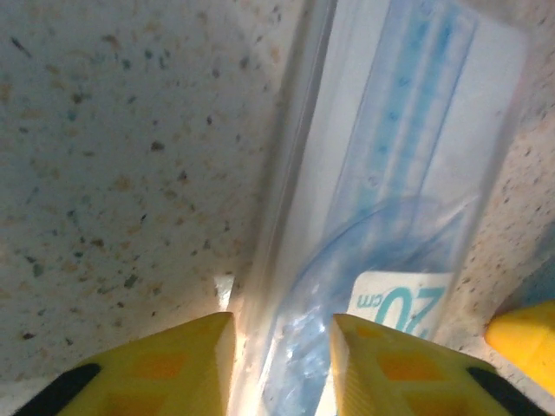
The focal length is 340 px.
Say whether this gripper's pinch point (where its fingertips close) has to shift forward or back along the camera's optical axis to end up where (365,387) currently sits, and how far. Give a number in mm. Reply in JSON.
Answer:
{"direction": "back", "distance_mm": 36}

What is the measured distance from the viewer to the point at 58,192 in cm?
7.3

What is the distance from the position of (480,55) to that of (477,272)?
9.0cm

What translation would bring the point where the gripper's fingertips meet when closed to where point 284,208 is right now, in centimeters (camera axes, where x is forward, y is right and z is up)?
(0.5, 0.1, 3.4)

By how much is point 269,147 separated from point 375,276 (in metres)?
0.064

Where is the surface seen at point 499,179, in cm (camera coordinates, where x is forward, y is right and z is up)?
(13.5, 8.9, 1.1)

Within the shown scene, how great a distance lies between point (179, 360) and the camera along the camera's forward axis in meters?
0.069

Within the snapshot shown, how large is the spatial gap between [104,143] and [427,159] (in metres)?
0.099

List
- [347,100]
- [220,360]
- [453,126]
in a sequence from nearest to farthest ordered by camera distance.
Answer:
1. [220,360]
2. [347,100]
3. [453,126]

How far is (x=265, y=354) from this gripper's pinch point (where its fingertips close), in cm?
2.4

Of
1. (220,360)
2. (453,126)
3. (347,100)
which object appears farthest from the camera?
(453,126)

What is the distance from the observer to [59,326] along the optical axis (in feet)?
0.267

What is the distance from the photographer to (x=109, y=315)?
0.282 ft

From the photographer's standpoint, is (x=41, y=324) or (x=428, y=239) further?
(x=428, y=239)

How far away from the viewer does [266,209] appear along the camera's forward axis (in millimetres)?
95

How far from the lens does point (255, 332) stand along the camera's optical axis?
0.107 m

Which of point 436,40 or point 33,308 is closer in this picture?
point 33,308

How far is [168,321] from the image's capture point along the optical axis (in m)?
0.093

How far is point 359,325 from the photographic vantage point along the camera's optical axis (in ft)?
0.267

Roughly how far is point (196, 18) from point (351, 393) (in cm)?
8.5

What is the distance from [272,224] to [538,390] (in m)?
0.235

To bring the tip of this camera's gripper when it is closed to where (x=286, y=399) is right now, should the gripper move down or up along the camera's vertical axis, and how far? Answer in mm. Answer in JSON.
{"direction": "down", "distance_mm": 35}

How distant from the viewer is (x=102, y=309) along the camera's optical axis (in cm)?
8.5

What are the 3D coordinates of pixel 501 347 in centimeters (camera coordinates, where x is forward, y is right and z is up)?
(16.4, 11.0, -6.9)

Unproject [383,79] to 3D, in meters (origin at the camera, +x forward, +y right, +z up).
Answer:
(0.098, 0.031, 0.038)

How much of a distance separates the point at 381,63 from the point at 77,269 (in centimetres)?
9.7

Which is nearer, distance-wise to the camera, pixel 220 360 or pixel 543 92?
pixel 220 360
